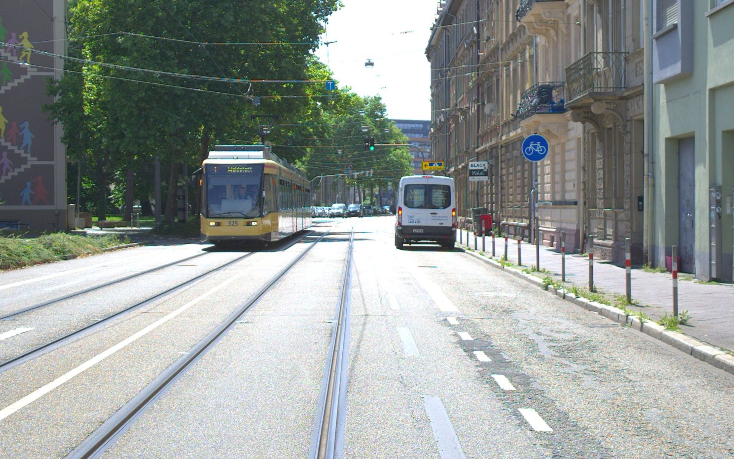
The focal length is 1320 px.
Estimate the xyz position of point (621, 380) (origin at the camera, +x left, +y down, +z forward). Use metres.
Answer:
(-2.31, 1.36, 12.02)

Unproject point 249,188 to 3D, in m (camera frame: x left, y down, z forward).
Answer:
(4.51, -1.54, 50.47)

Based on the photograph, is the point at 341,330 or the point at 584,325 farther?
the point at 584,325

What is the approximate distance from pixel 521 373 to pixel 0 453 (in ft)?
18.9

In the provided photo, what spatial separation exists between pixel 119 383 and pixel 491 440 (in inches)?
149

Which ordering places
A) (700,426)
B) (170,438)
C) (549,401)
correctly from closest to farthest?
(170,438), (700,426), (549,401)

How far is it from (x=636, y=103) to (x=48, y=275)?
1419 centimetres

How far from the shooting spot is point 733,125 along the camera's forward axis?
23.9 meters

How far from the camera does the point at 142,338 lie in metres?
14.9

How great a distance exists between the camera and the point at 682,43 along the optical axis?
26.2 m

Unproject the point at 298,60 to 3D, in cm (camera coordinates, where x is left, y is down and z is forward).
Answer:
(323, -795, 6248)

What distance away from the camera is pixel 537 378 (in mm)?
12061

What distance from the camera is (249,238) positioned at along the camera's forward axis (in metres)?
43.6

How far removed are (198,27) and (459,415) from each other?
53167 mm

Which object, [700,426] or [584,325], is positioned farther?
[584,325]

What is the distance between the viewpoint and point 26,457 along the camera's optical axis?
8.01m

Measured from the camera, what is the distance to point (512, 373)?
40.8ft

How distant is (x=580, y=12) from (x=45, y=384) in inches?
1237

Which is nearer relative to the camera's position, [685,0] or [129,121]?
[685,0]

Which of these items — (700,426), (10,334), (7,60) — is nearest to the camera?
(700,426)

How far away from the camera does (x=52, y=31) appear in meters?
63.0

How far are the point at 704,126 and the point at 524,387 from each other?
1537 centimetres

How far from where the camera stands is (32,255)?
106 ft
